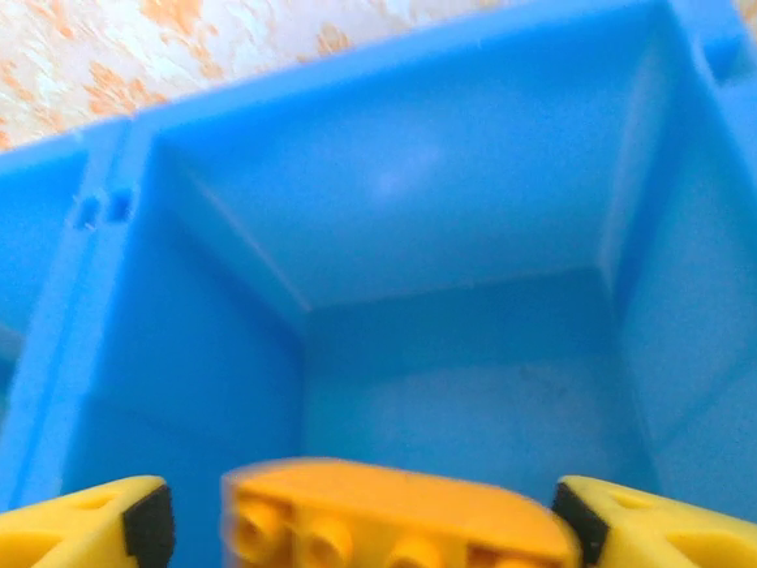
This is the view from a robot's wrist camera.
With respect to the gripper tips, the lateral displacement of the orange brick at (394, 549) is 0.5cm right.
